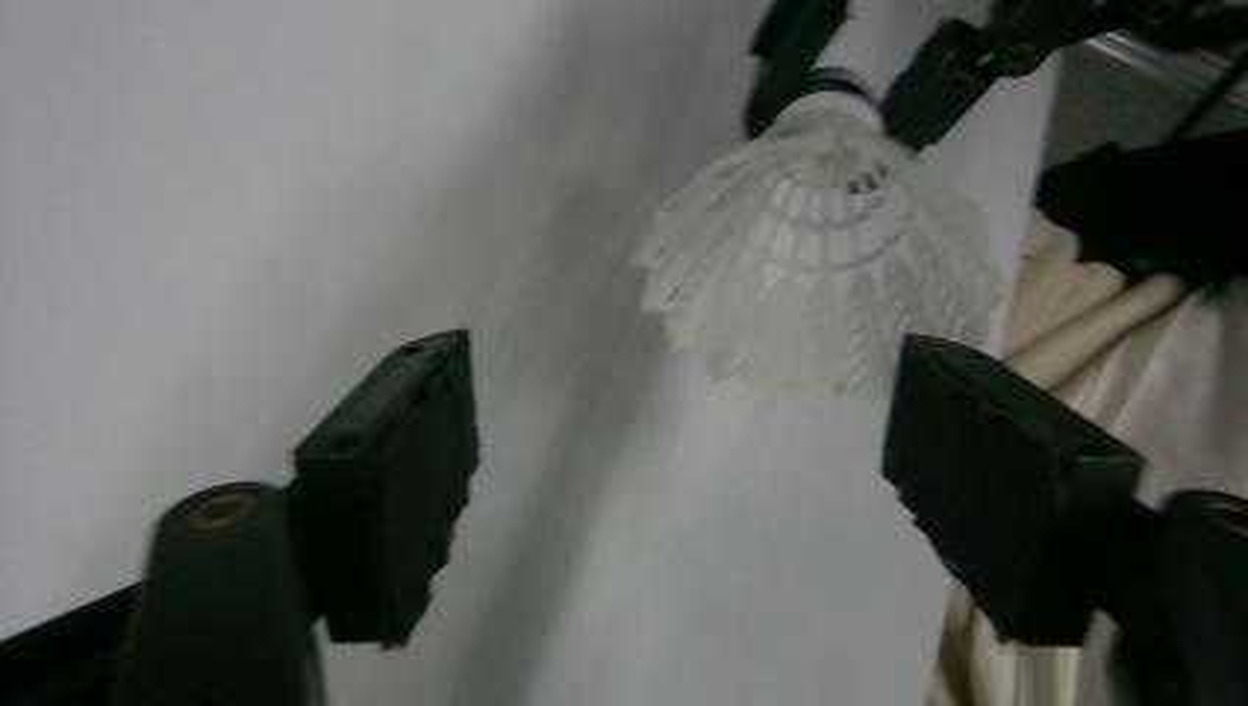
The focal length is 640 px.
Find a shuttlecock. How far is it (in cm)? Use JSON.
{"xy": [813, 257], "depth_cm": 13.9}
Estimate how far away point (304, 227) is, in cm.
21.1
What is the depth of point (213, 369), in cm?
19.7
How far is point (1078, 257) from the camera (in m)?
0.335
